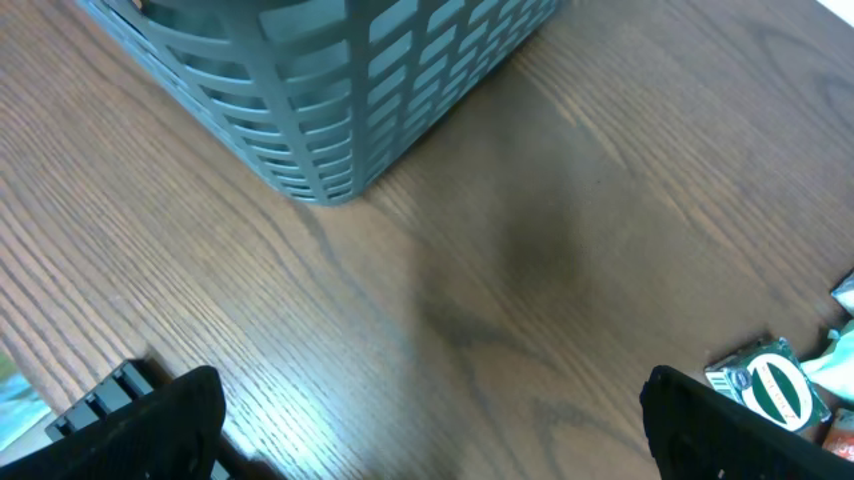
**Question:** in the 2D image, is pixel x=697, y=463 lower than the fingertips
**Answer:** Yes.

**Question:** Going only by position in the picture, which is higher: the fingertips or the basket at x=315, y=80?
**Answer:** The basket at x=315, y=80.

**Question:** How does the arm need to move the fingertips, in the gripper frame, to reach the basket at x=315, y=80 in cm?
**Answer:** 4.4 centimetres left, 5.4 centimetres up, 10.7 centimetres forward.

